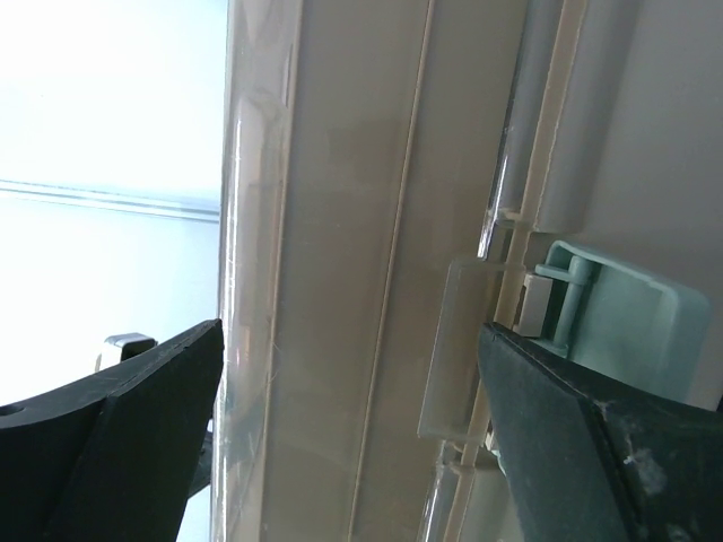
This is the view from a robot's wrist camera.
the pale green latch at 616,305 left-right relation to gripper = right
